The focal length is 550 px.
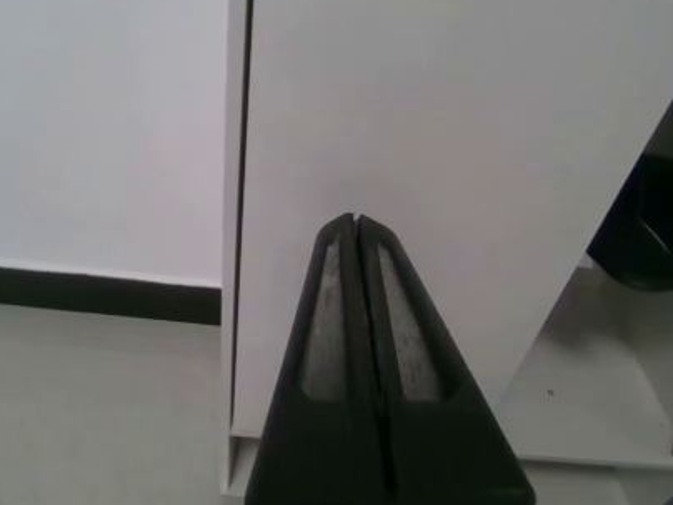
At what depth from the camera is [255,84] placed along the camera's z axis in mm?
263

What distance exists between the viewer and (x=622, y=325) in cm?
66.5

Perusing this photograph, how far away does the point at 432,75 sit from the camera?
0.270 metres

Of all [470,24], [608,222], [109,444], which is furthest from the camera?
[109,444]

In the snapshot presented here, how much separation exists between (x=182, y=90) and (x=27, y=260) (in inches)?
12.38

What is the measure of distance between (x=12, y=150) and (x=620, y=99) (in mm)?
570

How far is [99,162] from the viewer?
0.583m

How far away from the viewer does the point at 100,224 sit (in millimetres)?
632

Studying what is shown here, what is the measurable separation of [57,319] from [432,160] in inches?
23.15

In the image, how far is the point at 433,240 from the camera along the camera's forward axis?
0.337 metres

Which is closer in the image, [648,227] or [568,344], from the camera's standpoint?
[648,227]

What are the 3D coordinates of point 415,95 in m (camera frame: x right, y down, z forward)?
(0.039, -0.078, 0.275)

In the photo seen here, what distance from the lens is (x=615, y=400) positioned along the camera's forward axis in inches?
23.09

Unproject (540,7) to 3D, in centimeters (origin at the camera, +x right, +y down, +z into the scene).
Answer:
(9.2, -11.1, 25.3)

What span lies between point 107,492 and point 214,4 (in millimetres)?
487

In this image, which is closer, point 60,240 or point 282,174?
point 282,174

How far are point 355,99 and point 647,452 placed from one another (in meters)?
0.483

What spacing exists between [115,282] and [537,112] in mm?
560

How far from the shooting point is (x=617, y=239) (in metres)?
0.456

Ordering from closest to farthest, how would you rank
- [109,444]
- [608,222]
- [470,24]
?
[470,24], [608,222], [109,444]

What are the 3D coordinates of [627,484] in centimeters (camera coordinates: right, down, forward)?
(32.7, 26.2, 63.0)

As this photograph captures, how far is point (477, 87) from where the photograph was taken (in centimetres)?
27.6

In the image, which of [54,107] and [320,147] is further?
[54,107]
